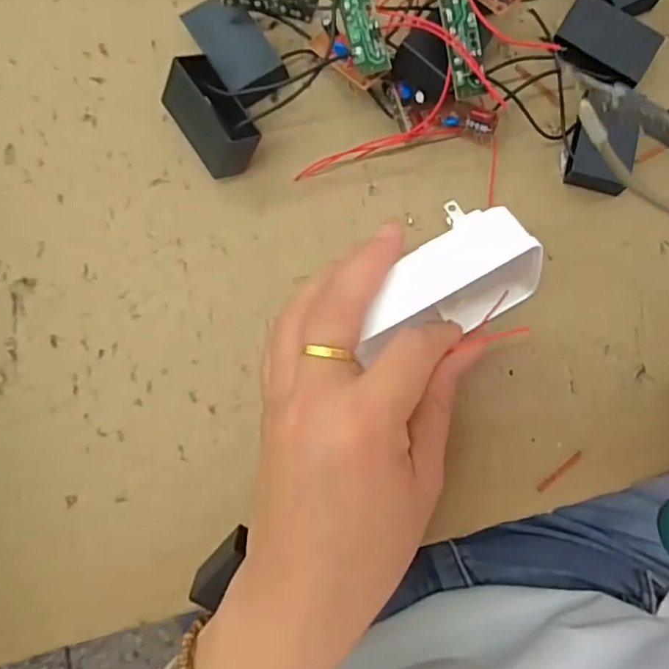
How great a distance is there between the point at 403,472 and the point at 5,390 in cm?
19.2

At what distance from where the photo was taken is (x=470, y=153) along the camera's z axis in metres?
0.27

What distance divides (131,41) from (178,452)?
20.1 cm

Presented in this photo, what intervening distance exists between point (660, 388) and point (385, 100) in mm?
194

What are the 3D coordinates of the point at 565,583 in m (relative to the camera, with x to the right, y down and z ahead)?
(0.143, 0.150, 0.337)

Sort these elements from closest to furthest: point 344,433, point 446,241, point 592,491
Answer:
point 344,433, point 446,241, point 592,491

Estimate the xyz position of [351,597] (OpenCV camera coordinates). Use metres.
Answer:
(0.009, 0.089, 0.206)

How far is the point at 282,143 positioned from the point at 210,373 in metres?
0.12

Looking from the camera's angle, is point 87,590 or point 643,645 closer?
point 643,645

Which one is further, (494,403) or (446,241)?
(494,403)

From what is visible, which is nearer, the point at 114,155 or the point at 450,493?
the point at 450,493

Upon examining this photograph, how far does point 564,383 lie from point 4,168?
0.935ft

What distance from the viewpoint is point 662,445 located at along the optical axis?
0.25m

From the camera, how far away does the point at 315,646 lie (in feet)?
0.68

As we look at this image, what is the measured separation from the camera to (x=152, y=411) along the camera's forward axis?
0.28 meters

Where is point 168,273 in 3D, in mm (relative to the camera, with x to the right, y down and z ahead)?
(-74, -31, 283)

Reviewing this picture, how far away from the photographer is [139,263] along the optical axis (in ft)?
0.93

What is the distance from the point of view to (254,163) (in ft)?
0.91

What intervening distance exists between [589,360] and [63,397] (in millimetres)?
243

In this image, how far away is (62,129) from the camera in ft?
0.96

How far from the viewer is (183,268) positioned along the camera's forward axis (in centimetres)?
28.2

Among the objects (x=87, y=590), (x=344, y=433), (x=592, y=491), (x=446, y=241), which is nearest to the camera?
(x=344, y=433)

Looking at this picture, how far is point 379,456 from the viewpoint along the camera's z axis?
7.40 inches
